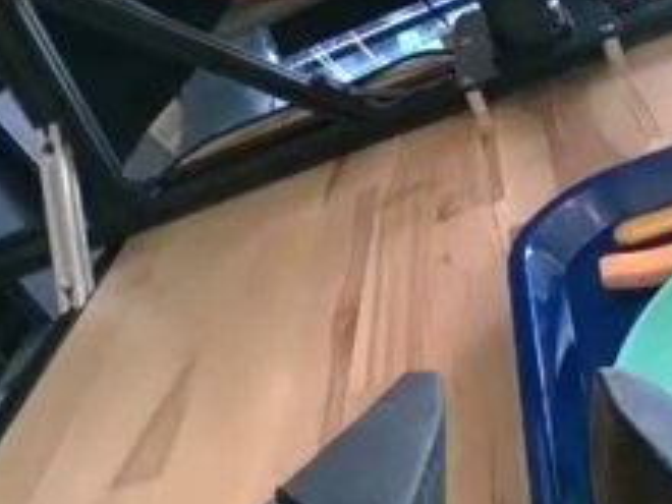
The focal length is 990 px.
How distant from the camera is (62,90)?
2.582 feet

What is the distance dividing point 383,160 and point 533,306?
33.0 centimetres

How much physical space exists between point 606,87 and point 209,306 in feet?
1.01

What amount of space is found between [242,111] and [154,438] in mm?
424

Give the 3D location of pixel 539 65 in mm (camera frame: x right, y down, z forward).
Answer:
(153, -139, 729)

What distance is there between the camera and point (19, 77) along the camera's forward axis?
780 millimetres

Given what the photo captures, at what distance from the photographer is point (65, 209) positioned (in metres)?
0.78

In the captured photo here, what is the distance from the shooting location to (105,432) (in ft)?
1.81

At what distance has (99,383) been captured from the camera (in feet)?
2.00

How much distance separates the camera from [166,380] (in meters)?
0.58

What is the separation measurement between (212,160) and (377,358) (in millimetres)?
398

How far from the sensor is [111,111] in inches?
33.16

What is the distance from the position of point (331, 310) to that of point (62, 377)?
19.4 cm

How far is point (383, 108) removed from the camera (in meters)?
0.77

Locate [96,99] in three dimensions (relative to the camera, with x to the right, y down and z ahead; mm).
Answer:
(-194, -126, 835)

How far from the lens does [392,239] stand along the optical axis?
0.61m

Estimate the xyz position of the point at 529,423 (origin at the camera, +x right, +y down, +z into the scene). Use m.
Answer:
(0.071, 0.062, 0.358)

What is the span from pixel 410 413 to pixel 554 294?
14.49 inches
